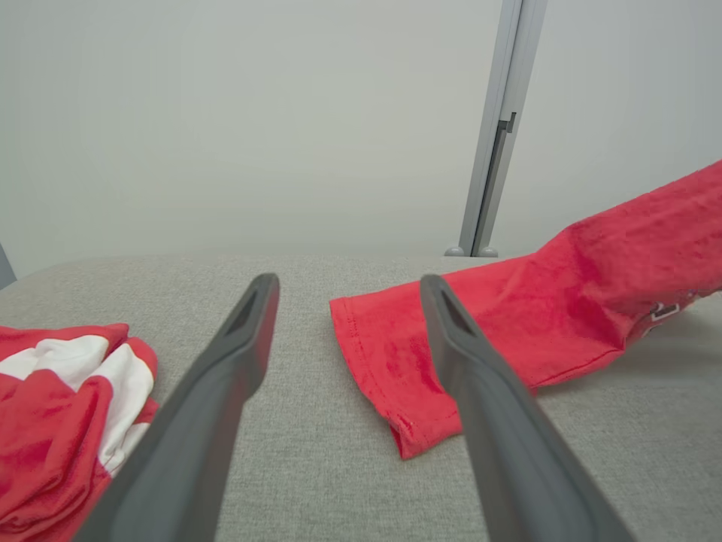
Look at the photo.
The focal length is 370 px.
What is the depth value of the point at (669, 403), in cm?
Approximately 24.8 cm.
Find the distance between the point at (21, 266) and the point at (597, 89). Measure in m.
Roughly 1.170 m.
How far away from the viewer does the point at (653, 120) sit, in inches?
The point at (653, 120) sits about 24.9 in away.
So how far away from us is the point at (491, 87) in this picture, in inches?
It's 23.8 in away.
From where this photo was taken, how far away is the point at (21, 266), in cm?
The camera is 75.2 cm from the point at (21, 266).
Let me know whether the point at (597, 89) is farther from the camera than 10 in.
Yep
